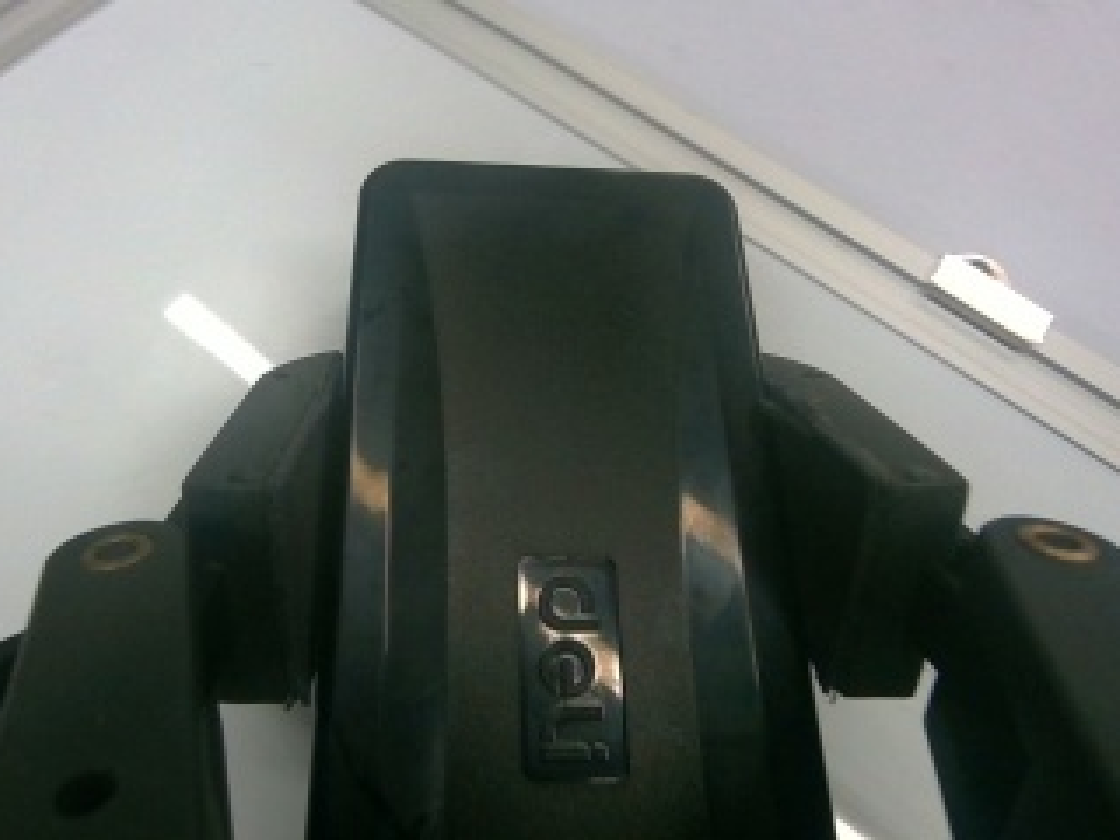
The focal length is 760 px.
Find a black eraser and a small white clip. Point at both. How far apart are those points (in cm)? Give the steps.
Black eraser: pixel (544, 313), depth ≈ 8.9 cm
Small white clip: pixel (988, 295), depth ≈ 12.5 cm
Gap across the image ≈ 7.7 cm
Depth gap = 12.5 − 8.9 = 3.6 cm
Total distance = √(gap across the image² + depth gap²) = √(7.7² + 3.6²) = 8.5 cm
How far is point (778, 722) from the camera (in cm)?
7.1
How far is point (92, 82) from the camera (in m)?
0.132
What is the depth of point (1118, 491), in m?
0.117
